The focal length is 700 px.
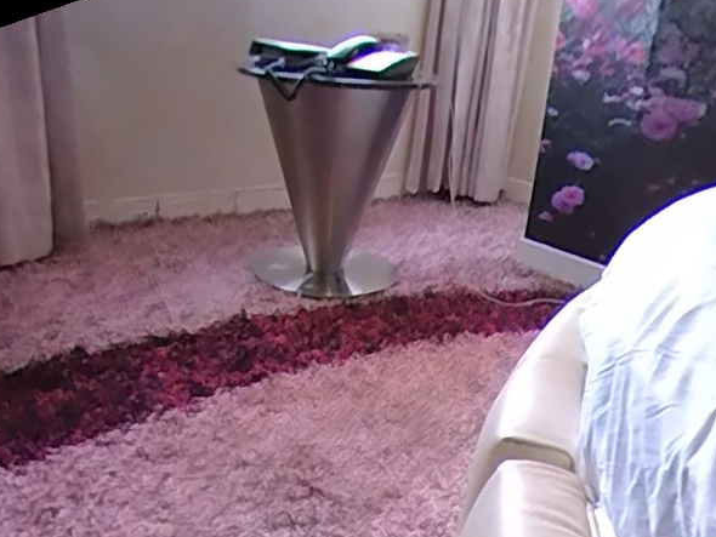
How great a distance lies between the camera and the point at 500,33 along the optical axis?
264.8cm

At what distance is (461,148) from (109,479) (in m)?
2.091

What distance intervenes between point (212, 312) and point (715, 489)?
1.360 m

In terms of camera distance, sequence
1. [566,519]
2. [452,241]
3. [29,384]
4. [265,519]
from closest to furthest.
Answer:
[566,519] → [265,519] → [29,384] → [452,241]

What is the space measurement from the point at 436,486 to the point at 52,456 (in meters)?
0.576

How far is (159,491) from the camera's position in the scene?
1003mm

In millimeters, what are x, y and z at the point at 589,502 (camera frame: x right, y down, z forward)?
(176, 179, 534)

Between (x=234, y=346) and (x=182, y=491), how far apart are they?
0.465 m

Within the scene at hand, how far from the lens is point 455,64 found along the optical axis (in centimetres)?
274.4

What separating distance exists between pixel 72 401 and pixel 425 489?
606 millimetres

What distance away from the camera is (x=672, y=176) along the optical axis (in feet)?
5.867

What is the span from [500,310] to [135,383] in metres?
0.894

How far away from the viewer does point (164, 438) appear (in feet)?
3.686

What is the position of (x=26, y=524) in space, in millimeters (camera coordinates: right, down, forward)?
(-434, 335, 922)

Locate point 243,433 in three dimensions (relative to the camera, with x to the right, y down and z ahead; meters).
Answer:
(-0.189, 0.272, 1.157)

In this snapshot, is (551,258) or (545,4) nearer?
(551,258)

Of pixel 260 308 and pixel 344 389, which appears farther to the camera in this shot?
pixel 260 308

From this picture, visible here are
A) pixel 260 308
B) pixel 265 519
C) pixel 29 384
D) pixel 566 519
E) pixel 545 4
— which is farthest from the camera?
pixel 545 4

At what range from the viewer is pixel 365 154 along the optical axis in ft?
5.897

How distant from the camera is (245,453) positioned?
1.104m

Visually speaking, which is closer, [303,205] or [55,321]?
[55,321]

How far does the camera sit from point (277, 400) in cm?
126.9

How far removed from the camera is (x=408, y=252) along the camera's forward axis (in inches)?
83.66
